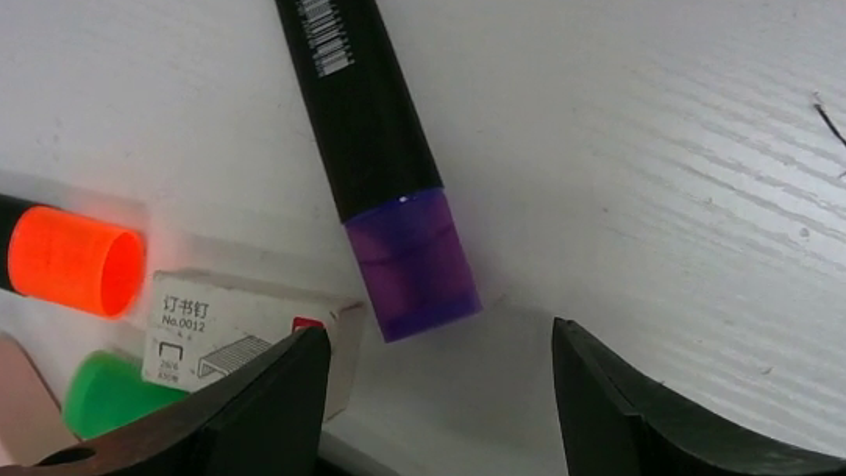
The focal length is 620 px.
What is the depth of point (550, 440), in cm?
15.7
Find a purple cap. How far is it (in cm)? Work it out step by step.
Pixel: (412, 264)
Edge pixels: (391, 201), (434, 326)
Size in the image = sqrt((434 - 391)^2 + (326 - 201)^2) = 132 px
Actual size: about 3.1 cm
Depth = focal length * actual size / size in the image = 620 * 3.1 / 132 = 14.6 cm
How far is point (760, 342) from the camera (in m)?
0.145
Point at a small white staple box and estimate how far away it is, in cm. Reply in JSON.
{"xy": [248, 330], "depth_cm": 15.7}
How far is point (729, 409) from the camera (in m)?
0.147
